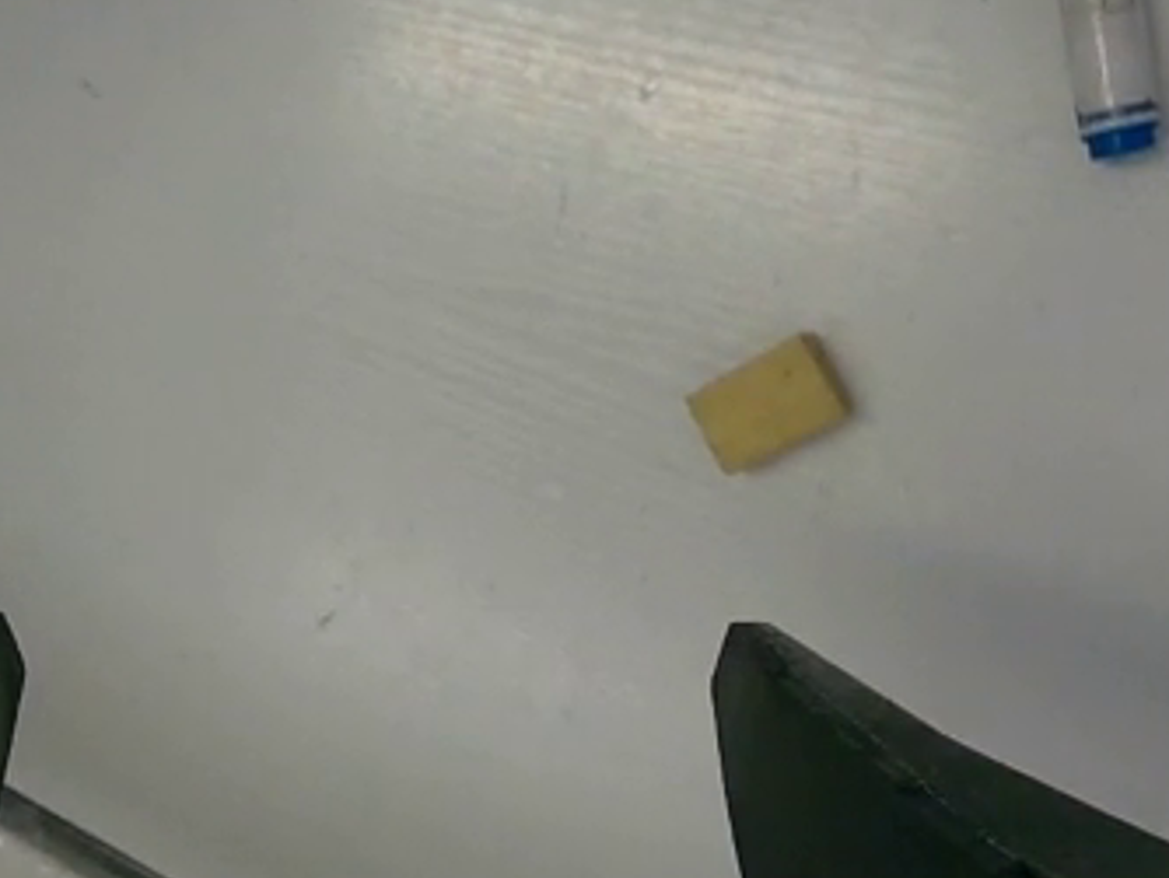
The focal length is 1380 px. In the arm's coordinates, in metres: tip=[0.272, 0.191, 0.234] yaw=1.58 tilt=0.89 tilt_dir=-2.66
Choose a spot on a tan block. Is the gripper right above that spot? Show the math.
Tan block: at (782, 397)
Where the gripper would land: (819, 470)
Gap right in the image ≈ -0.007 m
Gap up in the image ≈ 0.018 m
Image right, in the arm's axes = (cos(yaw), sin(yaw)) = (cos(1.58), sin(1.58)) = (-0.009, 1.000)
Image up, in the arm's axes = (-sin(yaw), cos(yaw)) = (-1.000, -0.009)
Move = gap right × image right + gap up × image up = -0.007 × (-0.009, 1.000) + 0.018 × (-1.000, -0.009) = (-0.018, -0.007) m
Goal = tip + move = (0.272, 0.191) + (-0.018, -0.007) = (0.254, 0.184) m
Distance to move = √((-0.018)² + (-0.007)²) = 0.019 m
Lined up (within 0.02 m)? 0.019 < 0.02, so yes
